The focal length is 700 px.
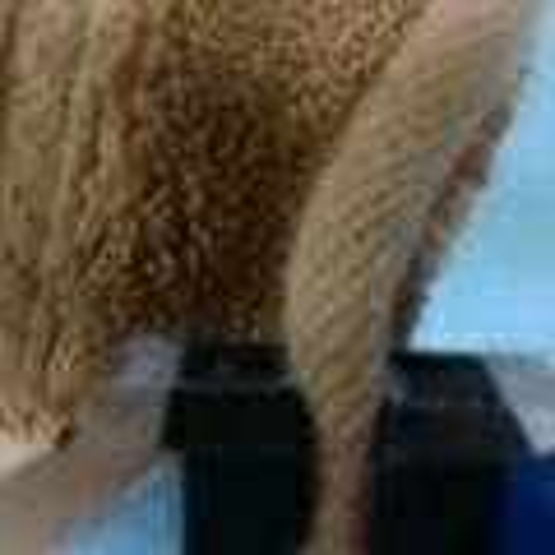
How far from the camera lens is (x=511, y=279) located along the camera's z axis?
15.7cm

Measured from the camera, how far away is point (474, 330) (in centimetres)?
16.1

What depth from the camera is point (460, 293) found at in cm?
15.8

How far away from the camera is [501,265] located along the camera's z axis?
0.512ft

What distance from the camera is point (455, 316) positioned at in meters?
0.16

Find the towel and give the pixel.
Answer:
(219,173)

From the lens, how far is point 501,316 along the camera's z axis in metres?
0.16

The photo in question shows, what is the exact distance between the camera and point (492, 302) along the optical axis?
0.16 m
